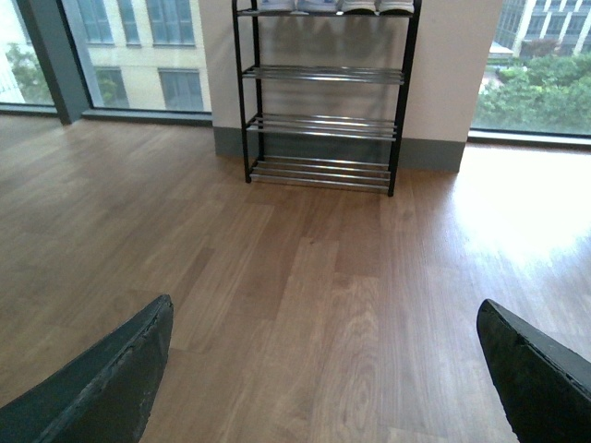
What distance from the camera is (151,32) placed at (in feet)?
5.329

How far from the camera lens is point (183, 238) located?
3.314 ft

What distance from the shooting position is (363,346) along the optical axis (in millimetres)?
703

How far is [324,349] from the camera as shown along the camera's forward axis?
2.296ft

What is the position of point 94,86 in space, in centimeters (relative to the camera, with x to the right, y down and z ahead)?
(-100.3, -69.7, 181.6)

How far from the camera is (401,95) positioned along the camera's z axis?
1155 mm

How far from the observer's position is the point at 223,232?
1036 mm

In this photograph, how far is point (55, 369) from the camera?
0.662 m

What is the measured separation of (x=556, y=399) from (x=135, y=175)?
1456 mm

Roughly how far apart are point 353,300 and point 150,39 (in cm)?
152.1

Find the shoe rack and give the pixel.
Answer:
(323, 125)

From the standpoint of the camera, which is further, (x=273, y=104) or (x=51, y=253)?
(x=273, y=104)

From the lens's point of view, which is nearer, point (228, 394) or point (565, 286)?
point (228, 394)

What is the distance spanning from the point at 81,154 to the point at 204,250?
94.5 centimetres

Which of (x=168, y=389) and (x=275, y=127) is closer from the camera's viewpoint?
(x=168, y=389)

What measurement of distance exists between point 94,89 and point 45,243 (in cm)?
116.1

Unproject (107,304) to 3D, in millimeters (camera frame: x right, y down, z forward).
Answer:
(-411, 171, 799)

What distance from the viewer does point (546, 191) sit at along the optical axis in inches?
48.71
